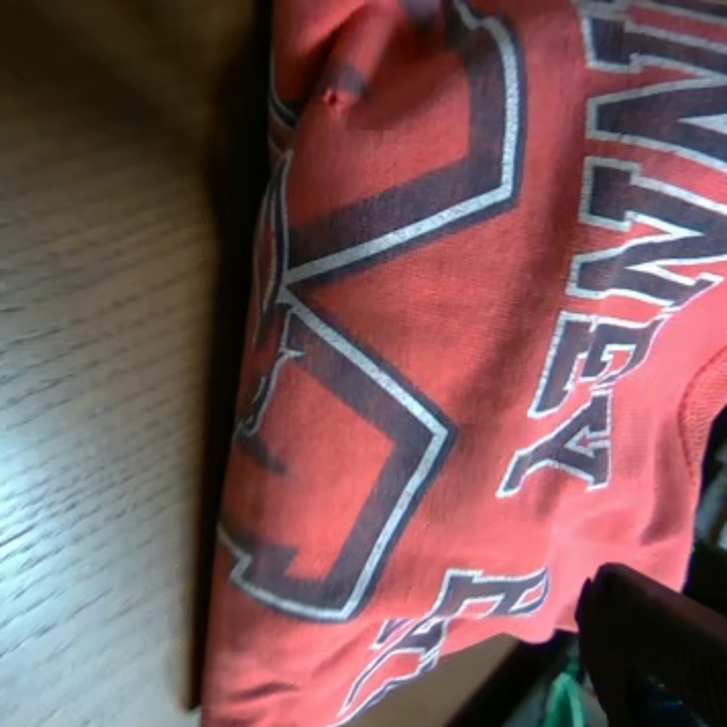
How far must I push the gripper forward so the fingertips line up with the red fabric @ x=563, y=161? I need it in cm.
In the pointing direction, the distance still to close between the jaws and the red fabric @ x=563, y=161 is 4.1 centimetres.
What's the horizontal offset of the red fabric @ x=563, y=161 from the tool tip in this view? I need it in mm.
The sideways correction needed to align the end effector with the red fabric @ x=563, y=161 is 48 millimetres right.
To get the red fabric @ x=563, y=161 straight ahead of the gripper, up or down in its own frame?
To aim directly at the red fabric @ x=563, y=161, the end effector must shift, in its own frame, up.
